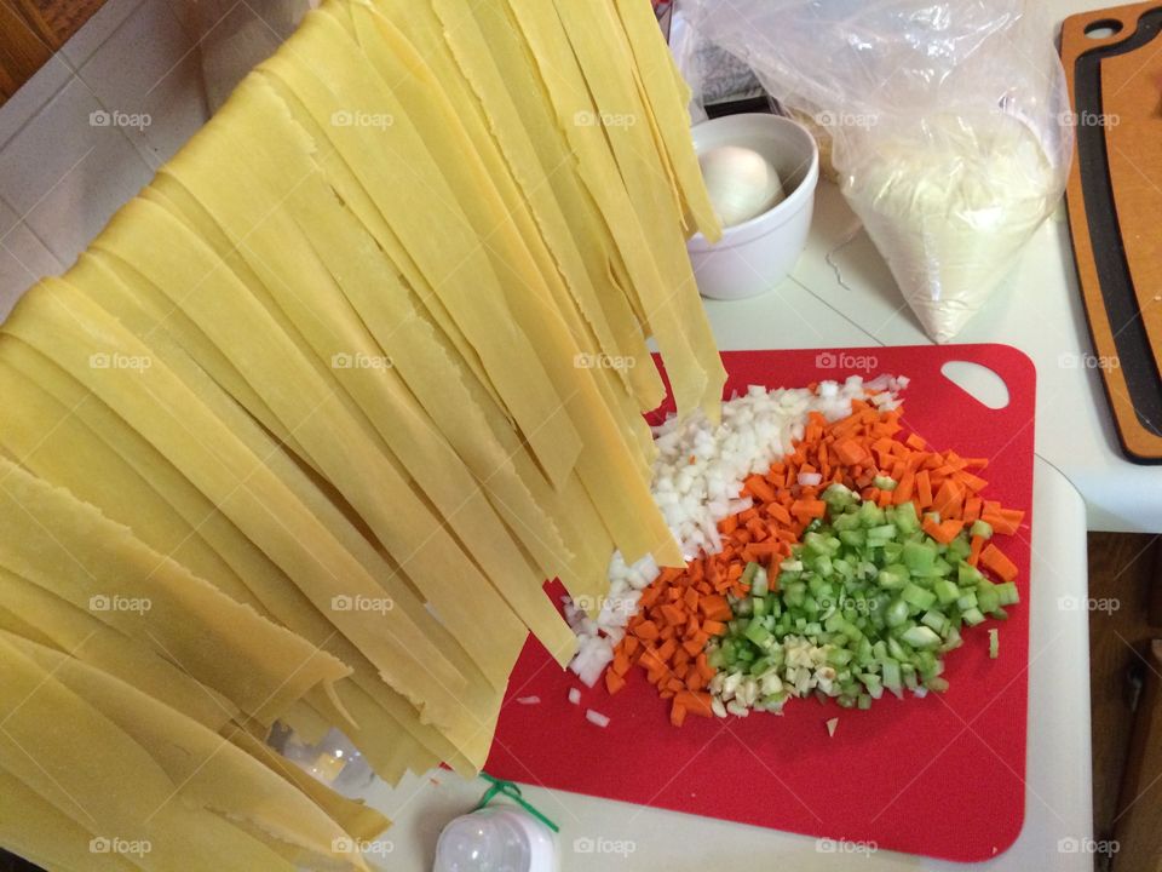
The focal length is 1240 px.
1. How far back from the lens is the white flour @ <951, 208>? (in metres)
0.690 m, roughly.
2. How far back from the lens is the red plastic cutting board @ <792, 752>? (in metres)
0.621 m, roughly.
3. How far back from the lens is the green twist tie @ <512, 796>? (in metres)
0.644 m, roughly.
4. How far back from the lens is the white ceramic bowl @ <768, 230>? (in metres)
0.714 m, roughly.
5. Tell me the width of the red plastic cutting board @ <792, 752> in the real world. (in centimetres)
It's about 28.3 cm across.
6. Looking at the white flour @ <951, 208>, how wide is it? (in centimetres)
12.0 cm
